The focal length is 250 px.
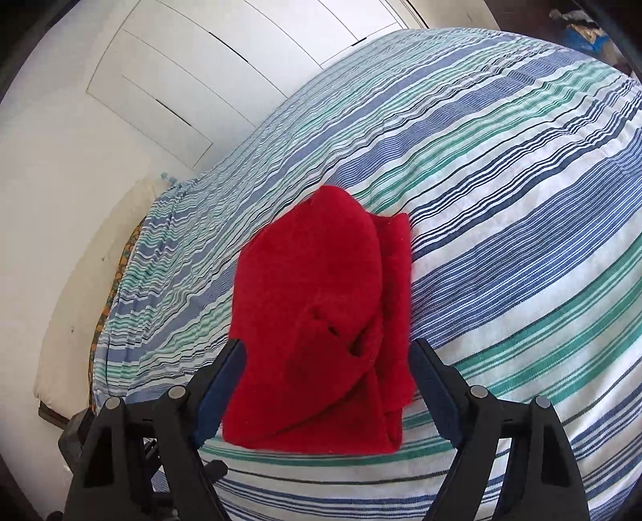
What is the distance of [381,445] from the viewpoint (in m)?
0.12

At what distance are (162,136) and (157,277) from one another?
1852 millimetres

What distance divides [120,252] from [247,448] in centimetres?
139.9

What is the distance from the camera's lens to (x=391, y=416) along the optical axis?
12.4cm

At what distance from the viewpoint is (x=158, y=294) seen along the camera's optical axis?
78.7 centimetres

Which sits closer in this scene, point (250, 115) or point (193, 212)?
point (193, 212)

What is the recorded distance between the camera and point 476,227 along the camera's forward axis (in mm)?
144

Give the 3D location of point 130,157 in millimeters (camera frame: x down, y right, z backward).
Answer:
(-1039, -1733, -1495)

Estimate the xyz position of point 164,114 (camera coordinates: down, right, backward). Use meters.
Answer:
(-1.484, -1.485, -1.554)

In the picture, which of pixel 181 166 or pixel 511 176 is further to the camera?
pixel 181 166

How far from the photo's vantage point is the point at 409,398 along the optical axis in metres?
0.12

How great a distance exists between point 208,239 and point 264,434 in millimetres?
578

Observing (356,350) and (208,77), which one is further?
(208,77)

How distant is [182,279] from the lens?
63.7 centimetres

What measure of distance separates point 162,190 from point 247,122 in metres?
0.95

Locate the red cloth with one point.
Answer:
(313, 280)

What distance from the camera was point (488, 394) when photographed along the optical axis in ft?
0.21

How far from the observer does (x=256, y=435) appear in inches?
6.56
